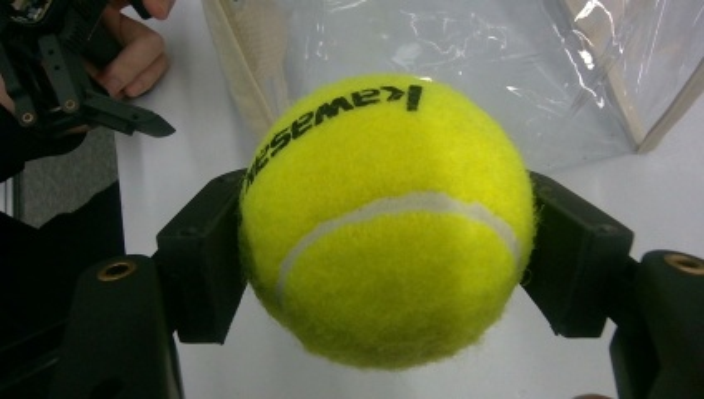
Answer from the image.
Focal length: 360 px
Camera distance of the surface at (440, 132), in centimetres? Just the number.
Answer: 6.7
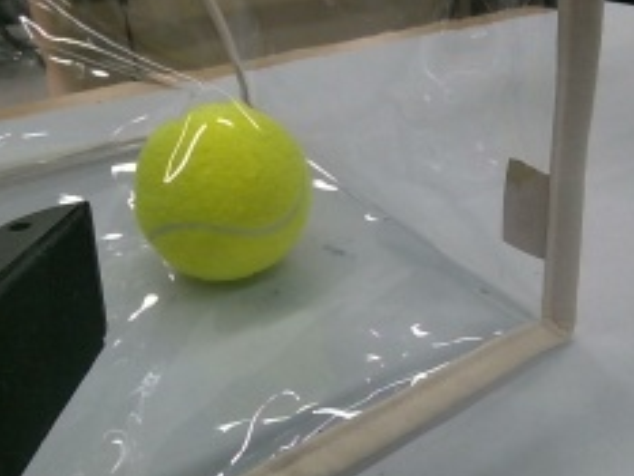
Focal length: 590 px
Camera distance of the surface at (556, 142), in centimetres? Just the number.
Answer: 16.8
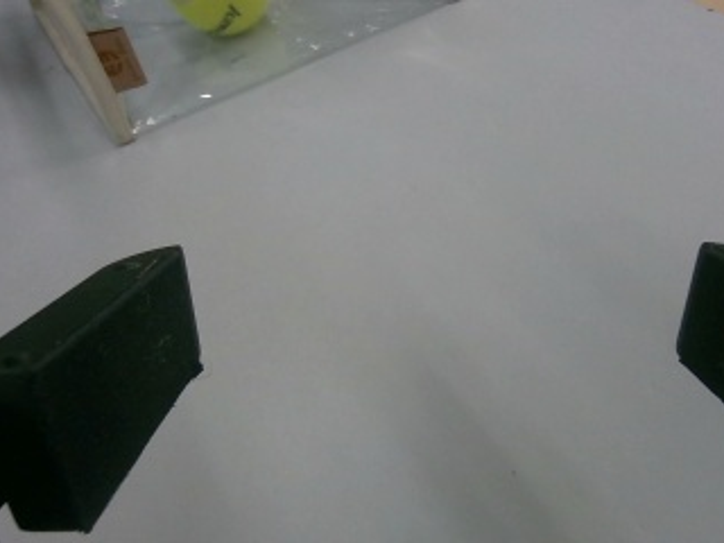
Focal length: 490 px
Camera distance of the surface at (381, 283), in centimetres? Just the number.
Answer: 20.7
